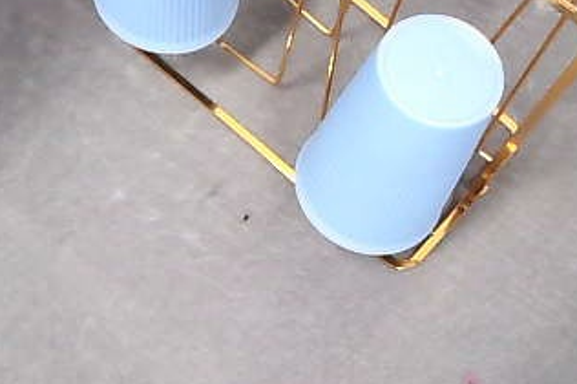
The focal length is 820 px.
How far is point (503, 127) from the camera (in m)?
0.516
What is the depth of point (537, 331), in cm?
47.5
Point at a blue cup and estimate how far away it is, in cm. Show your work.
Position in the image: (382, 163)
Endpoints: (331, 238), (480, 32)
Span in pixels = √((480 − 331)² + (238 − 32)²) = 254 px
True span ≈ 12.5 cm
Distance = focal length × true span / span in pixels = 820 × 12.5 / 254 = 40.4 cm
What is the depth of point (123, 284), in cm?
45.7
